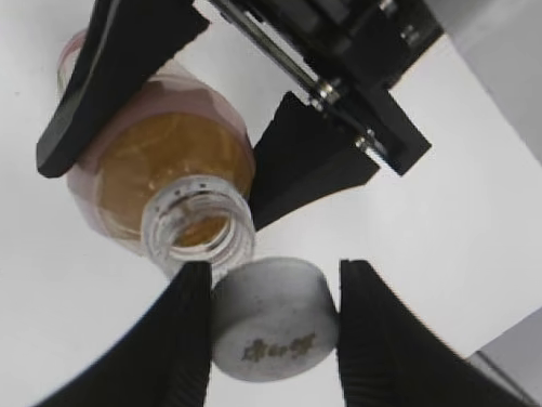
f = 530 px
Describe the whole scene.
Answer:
Black fingers at the bottom hold a rounded white object that looks like a cap. Above it, another black gripper is around a clear container with a brownish-amber inside and an open threaded neck. The surface behind them is pale.
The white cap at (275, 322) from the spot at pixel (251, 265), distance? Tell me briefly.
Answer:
~1.3 cm
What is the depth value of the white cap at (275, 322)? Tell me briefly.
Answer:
10.6 cm, roughly.
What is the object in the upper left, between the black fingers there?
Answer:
It is a clear bottle-like container with a brownish-amber inside and an open threaded neck.
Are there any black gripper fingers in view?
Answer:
Yes, black gripper fingers are in view.
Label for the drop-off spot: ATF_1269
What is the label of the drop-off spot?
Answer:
ATF_1269
